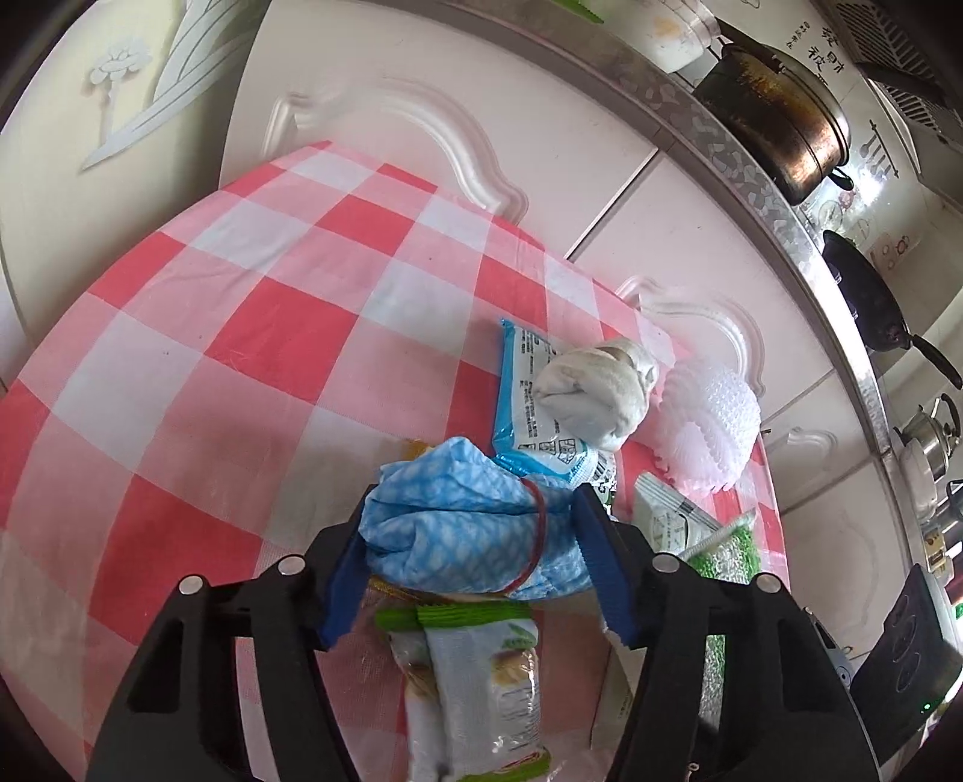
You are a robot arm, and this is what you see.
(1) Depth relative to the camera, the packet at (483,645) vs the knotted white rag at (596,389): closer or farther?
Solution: closer
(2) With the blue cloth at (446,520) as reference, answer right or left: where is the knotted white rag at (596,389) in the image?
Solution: right
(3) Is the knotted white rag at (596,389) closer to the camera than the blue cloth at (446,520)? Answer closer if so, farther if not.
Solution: farther
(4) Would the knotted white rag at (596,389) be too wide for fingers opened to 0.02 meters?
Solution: yes
